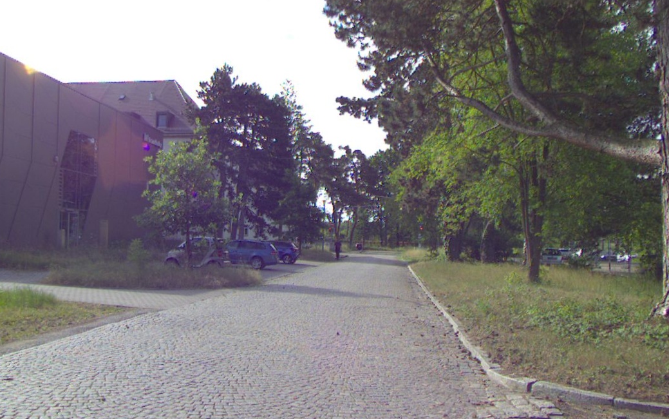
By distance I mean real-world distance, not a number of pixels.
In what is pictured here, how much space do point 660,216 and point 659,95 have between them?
1707mm

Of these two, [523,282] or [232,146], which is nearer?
[523,282]

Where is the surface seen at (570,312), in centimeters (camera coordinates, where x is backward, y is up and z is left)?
(-1128, -168, -391)

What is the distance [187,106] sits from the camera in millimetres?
59998

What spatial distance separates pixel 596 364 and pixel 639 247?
19.6 metres

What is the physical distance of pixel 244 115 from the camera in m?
60.0

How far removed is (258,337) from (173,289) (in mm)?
8026

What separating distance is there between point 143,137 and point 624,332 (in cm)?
4649

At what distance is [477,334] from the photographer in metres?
9.96

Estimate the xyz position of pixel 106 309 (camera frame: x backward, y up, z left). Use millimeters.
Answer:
(-11586, -1818, 4351)

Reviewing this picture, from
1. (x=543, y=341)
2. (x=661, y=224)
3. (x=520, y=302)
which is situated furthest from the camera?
(x=520, y=302)

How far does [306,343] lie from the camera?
880 cm

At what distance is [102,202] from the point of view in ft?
141

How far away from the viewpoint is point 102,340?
8.12 metres

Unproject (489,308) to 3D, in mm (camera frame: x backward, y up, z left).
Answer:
(-12815, -1862, -2970)

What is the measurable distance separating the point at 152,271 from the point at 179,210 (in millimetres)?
4275

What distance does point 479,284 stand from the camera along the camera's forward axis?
1828 centimetres

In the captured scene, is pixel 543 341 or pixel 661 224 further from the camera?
pixel 661 224

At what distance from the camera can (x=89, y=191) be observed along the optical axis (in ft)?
135

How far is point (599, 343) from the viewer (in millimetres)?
7753

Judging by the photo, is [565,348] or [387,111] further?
[387,111]

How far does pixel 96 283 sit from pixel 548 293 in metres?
11.6

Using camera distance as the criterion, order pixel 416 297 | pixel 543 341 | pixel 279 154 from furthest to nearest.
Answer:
pixel 279 154 → pixel 416 297 → pixel 543 341
